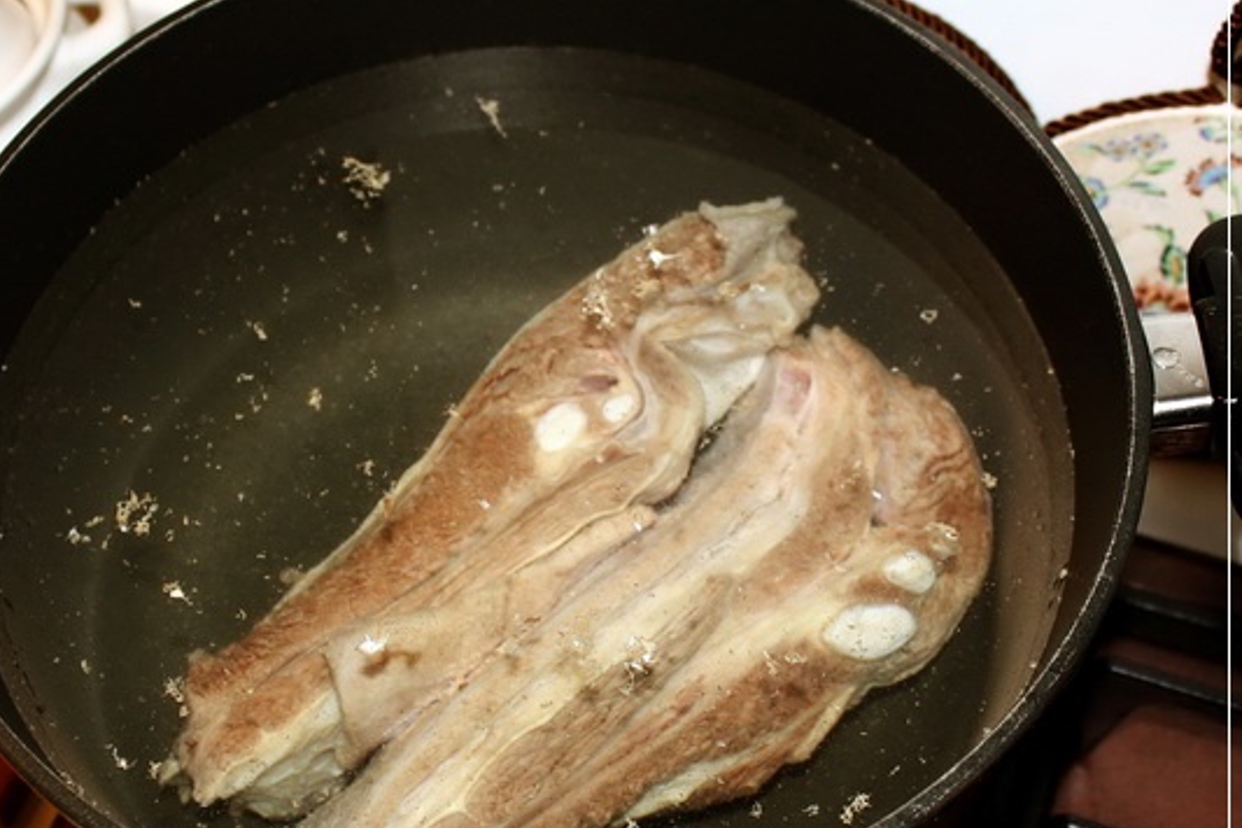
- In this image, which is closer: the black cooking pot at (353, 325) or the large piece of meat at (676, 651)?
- The large piece of meat is nearer.
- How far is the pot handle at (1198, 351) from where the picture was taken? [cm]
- It's 43.6 centimetres away.
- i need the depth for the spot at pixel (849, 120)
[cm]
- The camera is 52.4 centimetres from the spot at pixel (849, 120).
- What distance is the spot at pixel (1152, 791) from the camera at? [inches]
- Approximately 20.2 inches.
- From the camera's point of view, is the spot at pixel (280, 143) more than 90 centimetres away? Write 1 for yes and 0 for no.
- 0
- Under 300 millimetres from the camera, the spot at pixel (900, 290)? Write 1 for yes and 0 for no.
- 0
